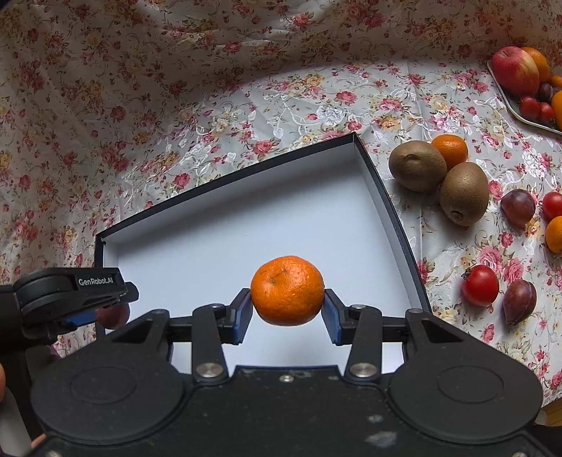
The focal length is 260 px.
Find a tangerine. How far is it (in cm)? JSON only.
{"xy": [287, 286], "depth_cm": 11.3}
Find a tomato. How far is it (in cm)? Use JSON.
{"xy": [481, 284], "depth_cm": 16.4}
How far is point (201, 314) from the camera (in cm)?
8.5
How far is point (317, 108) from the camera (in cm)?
29.1
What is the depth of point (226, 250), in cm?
25.0
